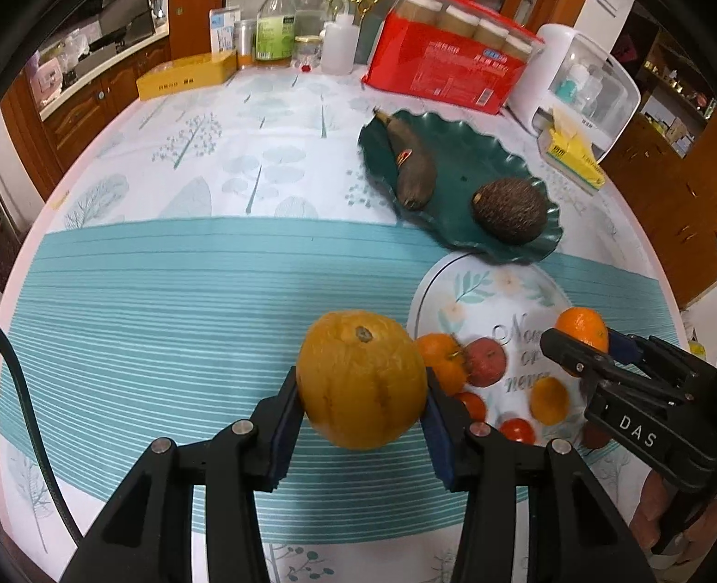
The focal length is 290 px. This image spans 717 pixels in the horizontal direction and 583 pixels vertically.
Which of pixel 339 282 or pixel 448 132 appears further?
pixel 448 132

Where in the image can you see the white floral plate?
(478,285)

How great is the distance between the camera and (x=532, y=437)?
0.144 m

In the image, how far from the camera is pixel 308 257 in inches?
8.04

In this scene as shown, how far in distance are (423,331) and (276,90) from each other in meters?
0.414

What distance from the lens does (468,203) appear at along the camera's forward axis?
0.262m

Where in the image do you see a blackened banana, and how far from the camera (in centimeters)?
[411, 167], 22.2 centimeters

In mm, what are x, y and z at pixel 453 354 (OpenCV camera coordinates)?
(52, 35, 149)

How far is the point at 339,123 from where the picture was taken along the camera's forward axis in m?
0.311

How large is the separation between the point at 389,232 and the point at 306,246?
69mm

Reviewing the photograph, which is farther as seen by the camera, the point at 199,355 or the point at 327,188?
the point at 327,188

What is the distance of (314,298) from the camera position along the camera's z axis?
0.189 meters

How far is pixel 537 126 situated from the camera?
1.416 ft

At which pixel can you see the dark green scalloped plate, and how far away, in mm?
(470, 160), 307 mm

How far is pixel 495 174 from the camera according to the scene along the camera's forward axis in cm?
30.6

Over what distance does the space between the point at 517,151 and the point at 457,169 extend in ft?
0.685

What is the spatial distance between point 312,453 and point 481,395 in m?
0.118

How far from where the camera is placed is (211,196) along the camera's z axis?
22.0cm

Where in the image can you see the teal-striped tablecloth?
(150, 313)

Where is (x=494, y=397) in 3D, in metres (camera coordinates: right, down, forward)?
(0.097, 0.074, 0.175)

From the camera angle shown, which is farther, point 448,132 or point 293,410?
point 448,132

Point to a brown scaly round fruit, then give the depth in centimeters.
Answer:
[510,210], 20.8 centimeters
